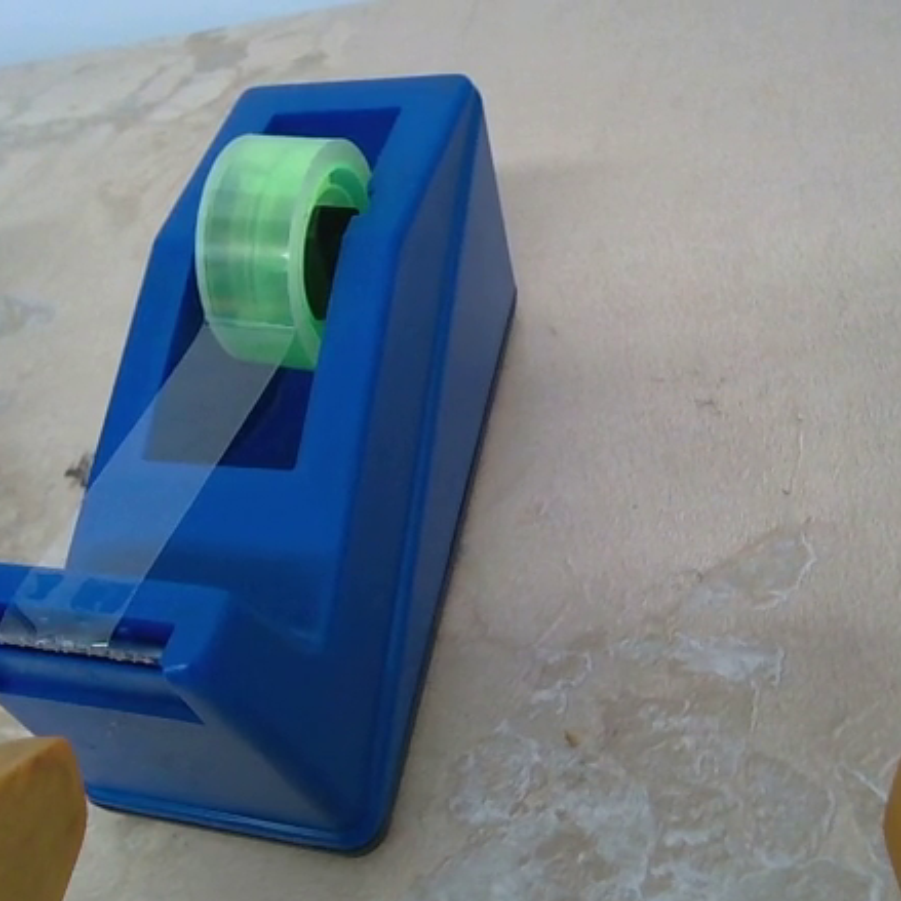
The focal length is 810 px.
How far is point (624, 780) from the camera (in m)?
0.149
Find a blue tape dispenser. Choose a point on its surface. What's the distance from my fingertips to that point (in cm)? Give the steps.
Where the fingertips would meet: at (483, 779), depth ≈ 9.4 cm
Blue tape dispenser: at (224, 647), depth ≈ 10.4 cm
Forward = object depth − fingertip depth = 10.4 − 9.4 = 1.0 cm
Right of the fingertips ≈ -3.3 cm
Down from the fingertips ≈ -1.3 cm
Straight-line distance = √(forward² + right² + down²) = √(1.0² + (-3.3)² + (-1.3)²) = 3.7 cm
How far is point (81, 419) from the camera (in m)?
0.229
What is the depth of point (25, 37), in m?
0.434
